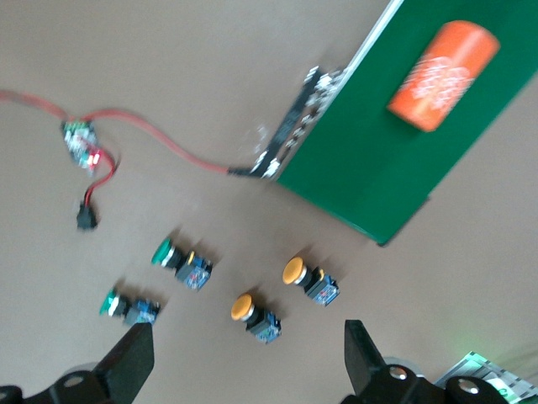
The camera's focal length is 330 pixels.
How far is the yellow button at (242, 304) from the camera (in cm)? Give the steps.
True size ≈ 4.1 cm
Opposite edges: (235, 320), (248, 294)
Apparent size = √((248 − 235)² + (320 − 294)²) = 29 px
Depth = focal length × true size ÷ apparent size = 330 × 4.1 ÷ 29 = 46.7 cm
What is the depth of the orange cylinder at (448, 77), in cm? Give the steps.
True size ≈ 4.9 cm
Opposite edges: (421, 58), (466, 90)
Apparent size = √((466 − 421)² + (90 − 58)²) = 55 px
Depth = focal length × true size ÷ apparent size = 330 × 4.9 ÷ 55 = 29.4 cm
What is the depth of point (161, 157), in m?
0.406
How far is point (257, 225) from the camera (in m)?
0.445
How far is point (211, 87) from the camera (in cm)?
37.2
